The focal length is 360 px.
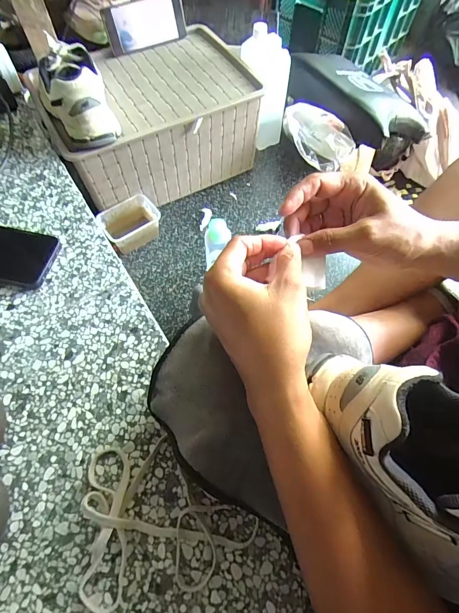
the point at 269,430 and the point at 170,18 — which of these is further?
the point at 170,18

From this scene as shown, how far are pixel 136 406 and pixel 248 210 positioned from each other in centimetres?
50.4

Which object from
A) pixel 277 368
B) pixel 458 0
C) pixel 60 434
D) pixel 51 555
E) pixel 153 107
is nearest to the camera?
pixel 277 368

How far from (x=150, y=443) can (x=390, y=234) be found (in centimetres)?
30.2

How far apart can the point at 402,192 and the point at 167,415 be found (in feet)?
3.052

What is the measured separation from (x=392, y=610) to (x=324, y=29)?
141.7 cm

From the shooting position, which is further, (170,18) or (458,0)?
(458,0)

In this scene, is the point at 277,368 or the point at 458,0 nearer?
the point at 277,368

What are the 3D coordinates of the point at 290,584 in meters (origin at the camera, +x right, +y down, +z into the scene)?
(0.053, 0.240, 0.307)

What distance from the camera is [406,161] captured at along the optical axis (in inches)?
37.84

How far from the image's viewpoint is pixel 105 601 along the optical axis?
0.987ft

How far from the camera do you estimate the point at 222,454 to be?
0.292 metres

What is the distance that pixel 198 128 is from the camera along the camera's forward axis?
63.5 cm

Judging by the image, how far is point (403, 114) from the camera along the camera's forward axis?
78.3 cm

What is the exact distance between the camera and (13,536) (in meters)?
0.325

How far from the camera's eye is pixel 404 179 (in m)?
0.986

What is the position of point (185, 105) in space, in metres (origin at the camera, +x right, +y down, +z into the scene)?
(-0.079, -0.358, 0.632)

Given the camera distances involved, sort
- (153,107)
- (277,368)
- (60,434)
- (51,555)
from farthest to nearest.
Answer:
(153,107) > (60,434) > (51,555) > (277,368)

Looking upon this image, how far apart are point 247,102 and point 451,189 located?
373 millimetres

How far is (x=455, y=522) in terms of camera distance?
206mm

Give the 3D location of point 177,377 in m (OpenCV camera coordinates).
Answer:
(-0.045, 0.061, 0.306)

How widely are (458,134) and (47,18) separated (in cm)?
134.4

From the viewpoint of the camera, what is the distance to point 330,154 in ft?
2.439
